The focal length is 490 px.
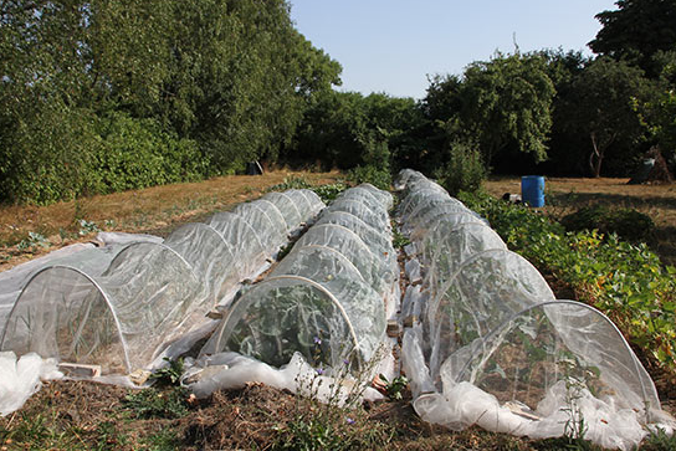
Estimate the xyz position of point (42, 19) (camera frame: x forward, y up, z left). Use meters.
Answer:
(10.76, 4.54, 6.50)

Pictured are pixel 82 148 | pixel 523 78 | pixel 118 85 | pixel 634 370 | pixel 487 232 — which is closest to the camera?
pixel 634 370

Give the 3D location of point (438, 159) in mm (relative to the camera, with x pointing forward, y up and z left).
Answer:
(25071, 3360, -5111)

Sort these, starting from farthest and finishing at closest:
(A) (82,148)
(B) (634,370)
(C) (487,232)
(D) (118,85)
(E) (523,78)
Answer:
1. (E) (523,78)
2. (D) (118,85)
3. (A) (82,148)
4. (C) (487,232)
5. (B) (634,370)

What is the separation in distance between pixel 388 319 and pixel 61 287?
3.15 meters

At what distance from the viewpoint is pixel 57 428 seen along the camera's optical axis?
309 cm

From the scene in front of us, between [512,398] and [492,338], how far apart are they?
0.43 meters

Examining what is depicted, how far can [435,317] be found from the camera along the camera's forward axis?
175 inches

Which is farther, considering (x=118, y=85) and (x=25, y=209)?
(x=118, y=85)

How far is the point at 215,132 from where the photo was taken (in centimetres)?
2227

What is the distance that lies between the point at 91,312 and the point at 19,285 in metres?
2.66

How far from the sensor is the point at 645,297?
416 centimetres

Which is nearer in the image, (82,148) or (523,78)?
(82,148)

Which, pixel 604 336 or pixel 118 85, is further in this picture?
pixel 118 85

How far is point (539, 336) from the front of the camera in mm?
3382

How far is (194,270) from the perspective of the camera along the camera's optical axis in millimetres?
5323

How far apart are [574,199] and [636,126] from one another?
389 inches

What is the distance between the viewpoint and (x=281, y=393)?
3383 millimetres

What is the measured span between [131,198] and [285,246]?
750 centimetres

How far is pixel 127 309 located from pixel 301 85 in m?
33.6

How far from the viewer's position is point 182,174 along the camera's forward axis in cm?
2054

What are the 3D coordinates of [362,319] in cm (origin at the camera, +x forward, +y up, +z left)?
(402, -79, -20)

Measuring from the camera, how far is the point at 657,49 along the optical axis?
25673 mm
